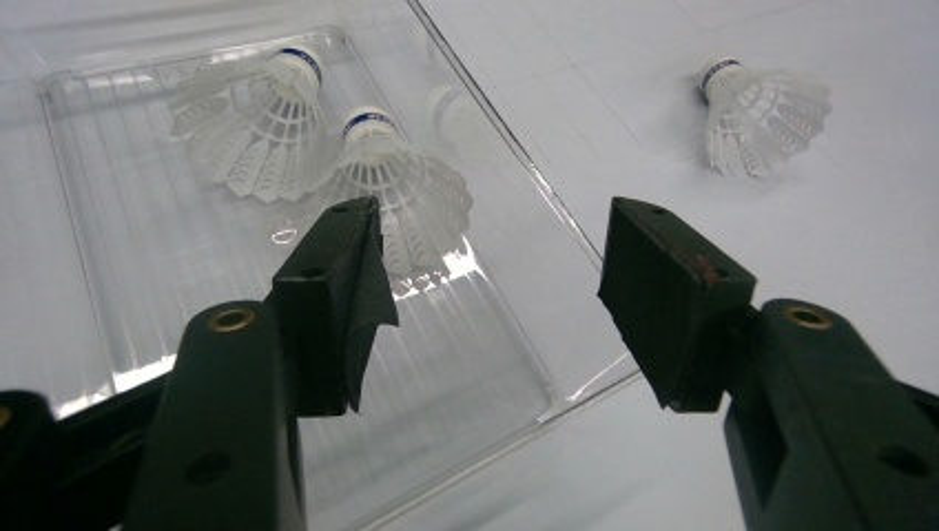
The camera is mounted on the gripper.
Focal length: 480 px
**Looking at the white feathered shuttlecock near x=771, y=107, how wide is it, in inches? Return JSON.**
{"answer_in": 2.3}

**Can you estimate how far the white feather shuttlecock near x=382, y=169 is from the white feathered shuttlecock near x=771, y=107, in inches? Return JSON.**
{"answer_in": 9.0}

